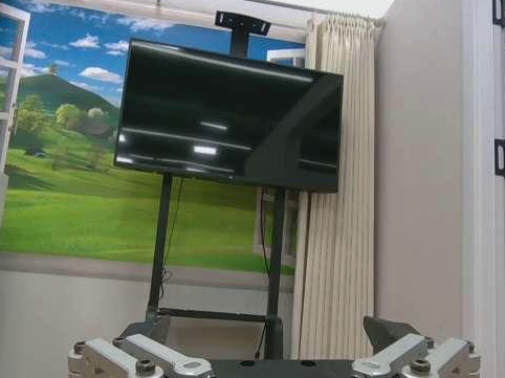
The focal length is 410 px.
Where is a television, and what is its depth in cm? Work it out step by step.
Pixel: (225, 114)
Endpoints: (121, 103), (339, 133)
Size in the image = √((339 - 121)² + (133 - 103)²) = 220 px
True size ≈ 96.3 cm
Depth = focal length · true size / size in the image = 410 · 96.3 / 220 = 179.5 cm
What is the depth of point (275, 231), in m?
1.895
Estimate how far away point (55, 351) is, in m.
1.797
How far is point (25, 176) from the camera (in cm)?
186.9
